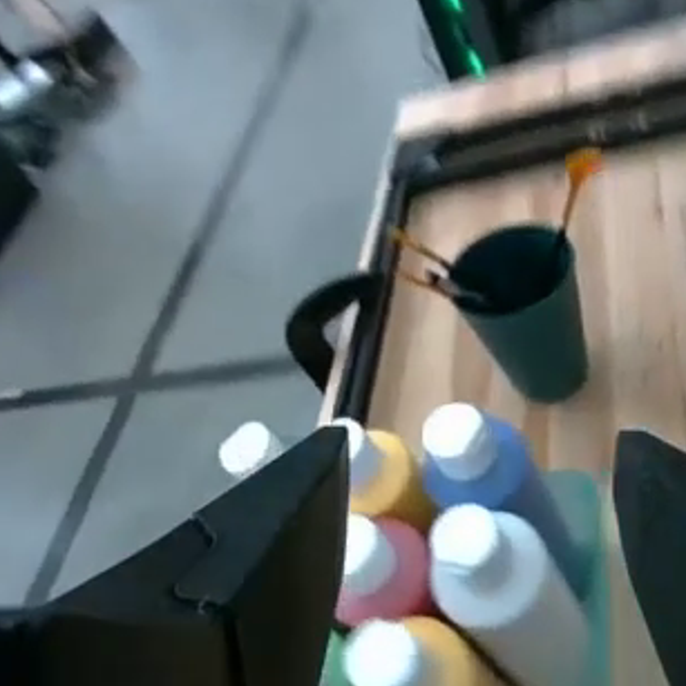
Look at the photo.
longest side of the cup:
12 cm.
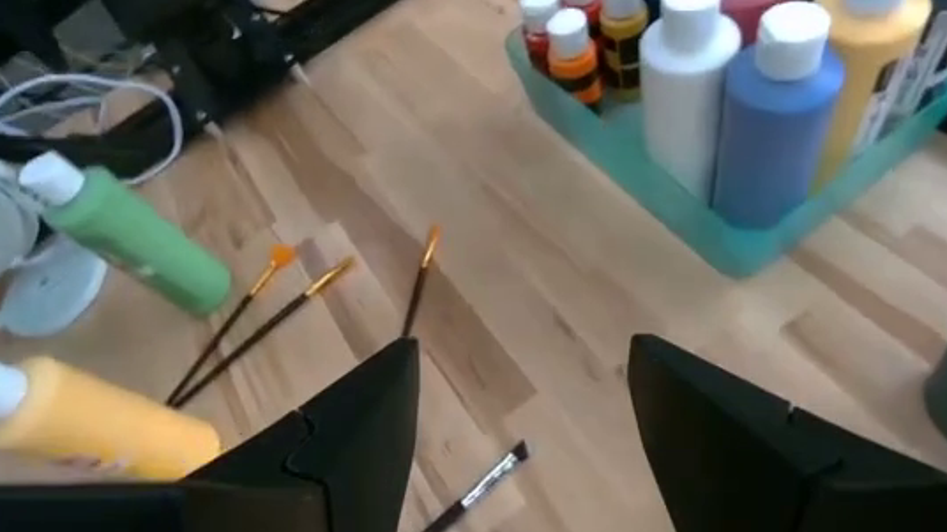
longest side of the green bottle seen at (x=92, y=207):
16 cm.
